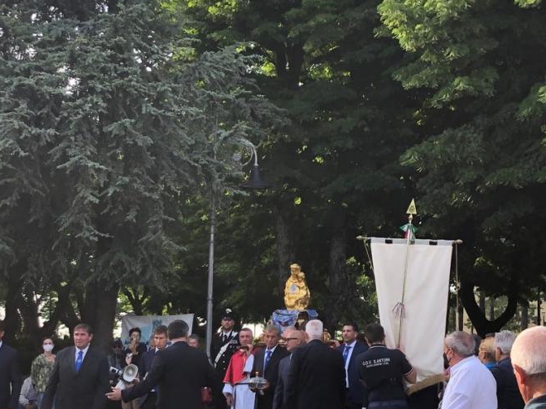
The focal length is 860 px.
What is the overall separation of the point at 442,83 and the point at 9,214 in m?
9.85

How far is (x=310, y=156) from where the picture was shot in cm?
2336

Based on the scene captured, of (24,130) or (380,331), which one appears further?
(24,130)

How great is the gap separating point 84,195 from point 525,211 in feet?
31.2

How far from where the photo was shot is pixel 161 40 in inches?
785

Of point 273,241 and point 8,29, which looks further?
point 273,241

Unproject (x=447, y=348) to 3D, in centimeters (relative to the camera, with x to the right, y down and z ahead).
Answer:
(146, 120, 717)

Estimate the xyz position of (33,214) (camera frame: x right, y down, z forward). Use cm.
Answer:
(-524, 23, 1872)

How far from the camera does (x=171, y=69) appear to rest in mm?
20153

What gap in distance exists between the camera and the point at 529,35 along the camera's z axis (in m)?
18.7

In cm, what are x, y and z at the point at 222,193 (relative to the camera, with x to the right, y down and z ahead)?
(-120, -26, 2030)

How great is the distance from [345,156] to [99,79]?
286 inches

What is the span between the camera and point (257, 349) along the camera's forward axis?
497 inches

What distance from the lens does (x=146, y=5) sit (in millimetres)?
19494

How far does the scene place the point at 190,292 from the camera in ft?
113

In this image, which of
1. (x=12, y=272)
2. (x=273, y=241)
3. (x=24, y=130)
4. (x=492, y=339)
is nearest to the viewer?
(x=492, y=339)

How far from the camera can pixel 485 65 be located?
1851 centimetres

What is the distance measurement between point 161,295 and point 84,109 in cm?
1759

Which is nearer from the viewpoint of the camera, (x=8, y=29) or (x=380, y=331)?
(x=380, y=331)

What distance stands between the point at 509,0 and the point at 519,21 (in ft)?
1.78

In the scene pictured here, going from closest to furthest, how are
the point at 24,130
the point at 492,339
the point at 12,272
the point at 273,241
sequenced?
1. the point at 492,339
2. the point at 24,130
3. the point at 12,272
4. the point at 273,241

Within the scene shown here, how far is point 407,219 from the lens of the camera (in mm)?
22979

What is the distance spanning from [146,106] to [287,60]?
7461 mm
